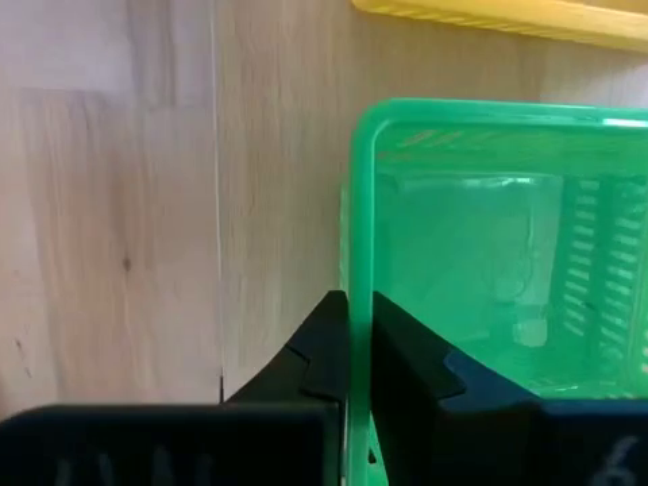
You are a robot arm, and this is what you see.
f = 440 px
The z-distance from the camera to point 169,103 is 17.9 centimetres.
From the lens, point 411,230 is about 19.6 centimetres away.
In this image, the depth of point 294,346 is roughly 7.6 centimetres.
